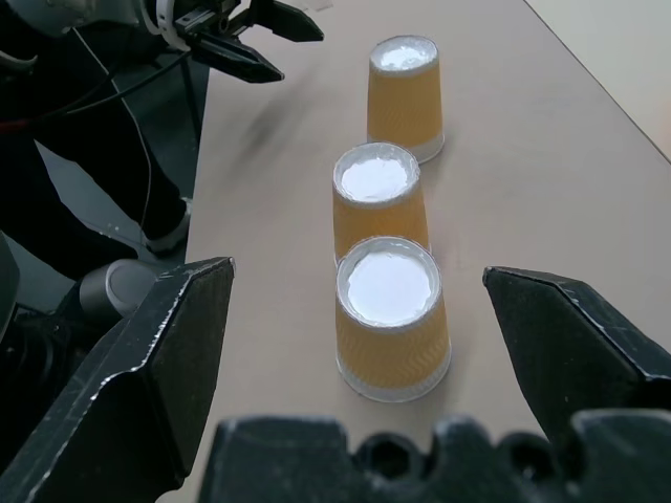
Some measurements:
1. Where along the depth axis is the surface at (77, 349), counting from the camera? [centimeters] Leave out the unit.
37.7
2. Guess how far the surface at (151, 482) is from the lens. [centimeters] Leave out the unit.
6.4
3. Which lies at the greater depth: the surface at (571, 385) or the surface at (315, 407)?
surface at (315, 407)
